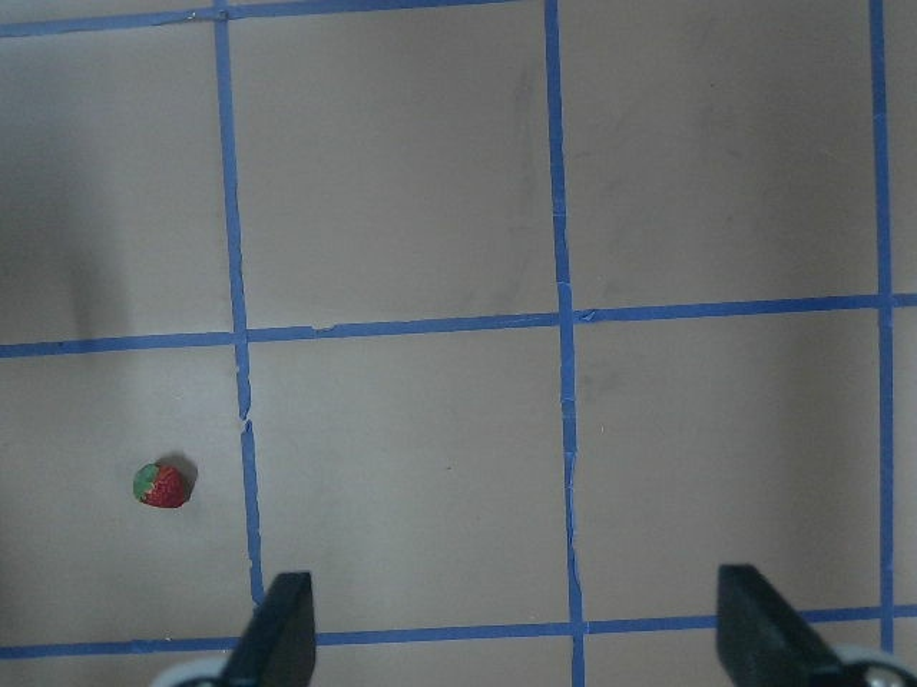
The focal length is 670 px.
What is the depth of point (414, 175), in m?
0.487
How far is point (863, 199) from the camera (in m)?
0.483
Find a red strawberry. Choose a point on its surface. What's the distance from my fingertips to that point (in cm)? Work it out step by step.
Where the fingertips would meet: pixel (510, 584), depth ≈ 16.0 cm
Red strawberry: pixel (161, 487), depth ≈ 47.5 cm
Ahead = object depth - fingertip depth = 47.5 - 16.0 = 31.5 cm
Right of the fingertips ≈ -22.6 cm
Down from the fingertips ≈ 4.4 cm
Straight-line distance = sqrt(ahead^2 + right^2 + down^2) = sqrt(31.5^2 + (-22.6)^2 + 4.4^2) = 39.0 cm
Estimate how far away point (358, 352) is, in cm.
49.5
